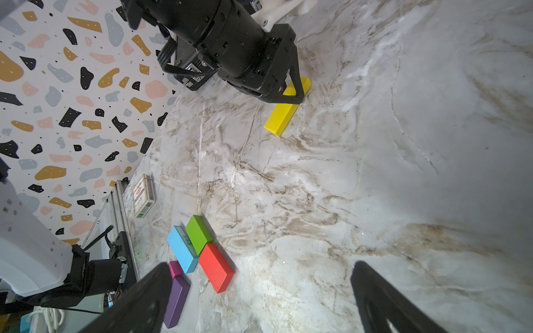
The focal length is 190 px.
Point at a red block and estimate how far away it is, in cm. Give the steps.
Position in the image: (219, 272)
Endpoints: (203, 248), (227, 286)
Size in pixels = √((227 − 203)² + (286 − 248)²) = 45 px
True size ≈ 6.3 cm
Distance = focal length × true size ÷ size in pixels = 190 × 6.3 ÷ 45 = 26.6 cm
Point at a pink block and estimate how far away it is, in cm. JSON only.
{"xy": [176, 272], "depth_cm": 32.0}
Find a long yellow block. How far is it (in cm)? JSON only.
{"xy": [280, 117], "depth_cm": 27.9}
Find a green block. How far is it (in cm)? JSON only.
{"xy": [198, 234], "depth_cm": 30.7}
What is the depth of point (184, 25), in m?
0.16
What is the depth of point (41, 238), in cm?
31.2
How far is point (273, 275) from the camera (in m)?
0.23
